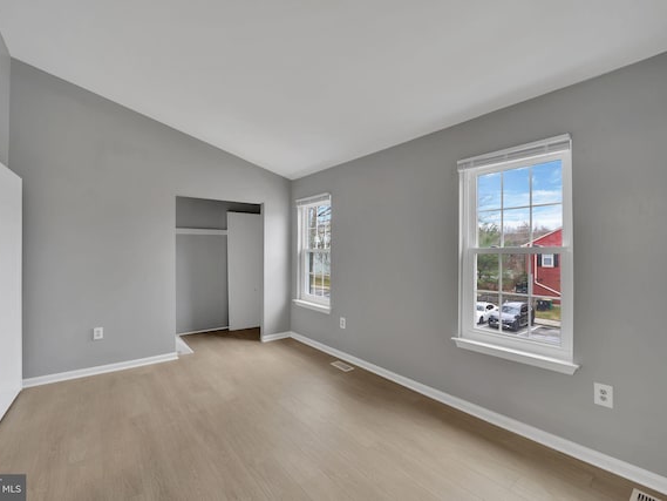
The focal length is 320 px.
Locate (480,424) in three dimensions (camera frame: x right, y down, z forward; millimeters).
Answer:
(1118, 1334, 2551)

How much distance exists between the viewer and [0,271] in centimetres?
240

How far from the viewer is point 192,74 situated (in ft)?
9.13

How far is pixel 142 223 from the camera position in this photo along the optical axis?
3.73 metres

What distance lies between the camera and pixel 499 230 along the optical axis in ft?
8.64

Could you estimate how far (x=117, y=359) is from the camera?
3565mm

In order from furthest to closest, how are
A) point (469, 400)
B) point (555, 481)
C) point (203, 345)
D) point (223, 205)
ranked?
point (223, 205) → point (203, 345) → point (469, 400) → point (555, 481)

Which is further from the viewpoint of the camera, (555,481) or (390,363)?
(390,363)

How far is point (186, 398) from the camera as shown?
9.57ft

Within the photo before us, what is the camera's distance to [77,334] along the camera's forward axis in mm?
3346

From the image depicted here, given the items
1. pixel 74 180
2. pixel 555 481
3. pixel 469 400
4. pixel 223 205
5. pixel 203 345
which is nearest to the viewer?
pixel 555 481

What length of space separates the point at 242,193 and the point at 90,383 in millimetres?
2760

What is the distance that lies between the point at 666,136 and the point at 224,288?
543cm

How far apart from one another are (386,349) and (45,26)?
4.18 m

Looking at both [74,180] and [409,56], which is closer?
[409,56]

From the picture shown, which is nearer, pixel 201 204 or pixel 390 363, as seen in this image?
pixel 390 363

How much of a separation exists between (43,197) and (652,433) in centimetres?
515

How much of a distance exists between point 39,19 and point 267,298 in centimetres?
367

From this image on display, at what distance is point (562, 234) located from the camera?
2.28 meters

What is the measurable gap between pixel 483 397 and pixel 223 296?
430cm

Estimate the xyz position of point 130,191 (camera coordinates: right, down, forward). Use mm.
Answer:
(-2348, -677, 3643)

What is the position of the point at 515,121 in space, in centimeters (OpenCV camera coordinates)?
(134, -96, 247)

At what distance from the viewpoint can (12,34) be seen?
2.70m
